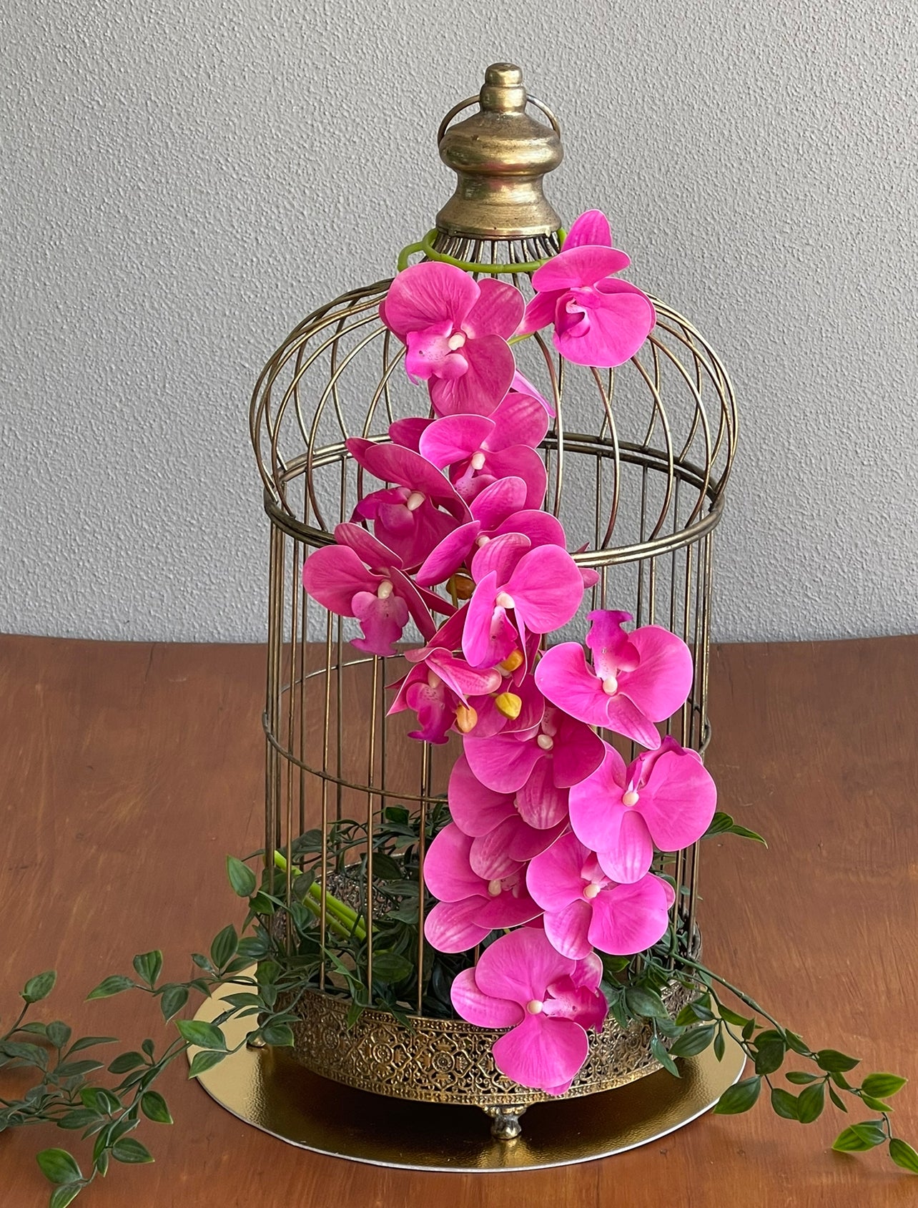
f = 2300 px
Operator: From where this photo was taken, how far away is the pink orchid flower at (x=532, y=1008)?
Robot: 1155 mm
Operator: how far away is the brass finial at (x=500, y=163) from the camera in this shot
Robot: 1158 mm
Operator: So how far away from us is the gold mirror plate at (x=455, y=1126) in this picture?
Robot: 1244 mm
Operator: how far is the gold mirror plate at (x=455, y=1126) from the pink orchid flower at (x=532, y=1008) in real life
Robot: 126 mm
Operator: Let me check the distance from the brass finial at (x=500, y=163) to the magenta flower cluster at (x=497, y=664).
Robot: 259 mm
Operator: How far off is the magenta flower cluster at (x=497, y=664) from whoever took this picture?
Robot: 1092 mm
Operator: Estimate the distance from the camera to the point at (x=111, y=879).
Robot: 1491 mm
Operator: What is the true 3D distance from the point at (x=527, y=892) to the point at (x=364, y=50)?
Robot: 865 mm
